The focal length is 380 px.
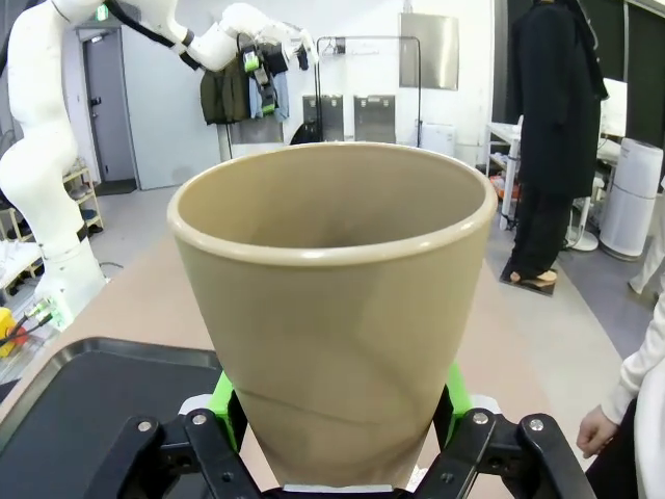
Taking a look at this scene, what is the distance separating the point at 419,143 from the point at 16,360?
3.77 m

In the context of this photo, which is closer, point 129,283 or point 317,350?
point 317,350

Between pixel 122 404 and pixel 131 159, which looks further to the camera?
pixel 131 159

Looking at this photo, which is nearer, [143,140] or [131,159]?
[143,140]

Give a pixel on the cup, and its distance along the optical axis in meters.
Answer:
(333, 312), 0.067 meters

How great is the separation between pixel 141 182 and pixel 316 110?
222.3 centimetres

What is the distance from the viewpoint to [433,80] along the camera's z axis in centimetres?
339.6

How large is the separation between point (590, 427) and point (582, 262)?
2.21 meters

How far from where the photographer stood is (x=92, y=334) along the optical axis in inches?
16.43

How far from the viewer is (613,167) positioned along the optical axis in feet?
7.43

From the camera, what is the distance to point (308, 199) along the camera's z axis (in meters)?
0.13

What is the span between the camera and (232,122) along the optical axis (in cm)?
357.5

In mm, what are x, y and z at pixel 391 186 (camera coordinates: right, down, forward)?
(18, -24, 121)

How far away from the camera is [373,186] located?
0.12 meters

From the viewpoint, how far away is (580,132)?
1450 mm

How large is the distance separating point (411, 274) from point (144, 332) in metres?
0.45

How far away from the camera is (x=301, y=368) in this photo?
0.251 ft

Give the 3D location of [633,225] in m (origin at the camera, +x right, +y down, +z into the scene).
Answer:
(2.107, -0.251, 2.056)
